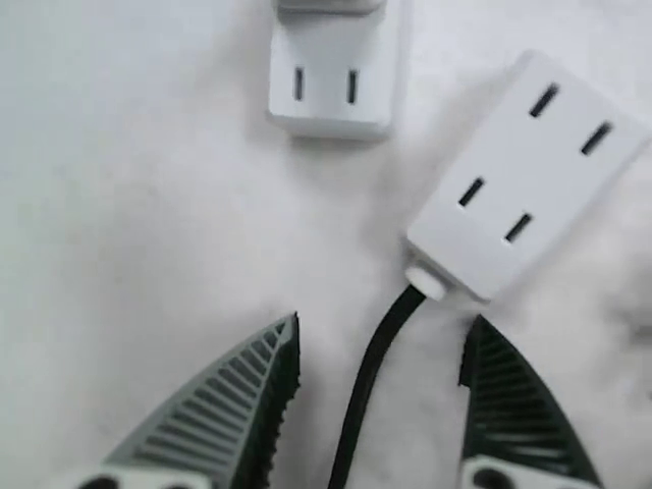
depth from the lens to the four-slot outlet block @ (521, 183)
Approximately 90 mm
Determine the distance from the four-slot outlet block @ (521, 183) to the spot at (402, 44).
Approximately 41 mm
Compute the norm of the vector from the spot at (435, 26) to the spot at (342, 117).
Approximately 36 mm
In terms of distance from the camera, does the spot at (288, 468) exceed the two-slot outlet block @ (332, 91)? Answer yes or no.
Yes
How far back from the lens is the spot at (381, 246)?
Approximately 120 mm
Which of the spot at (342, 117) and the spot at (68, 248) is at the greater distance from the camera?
The spot at (68, 248)
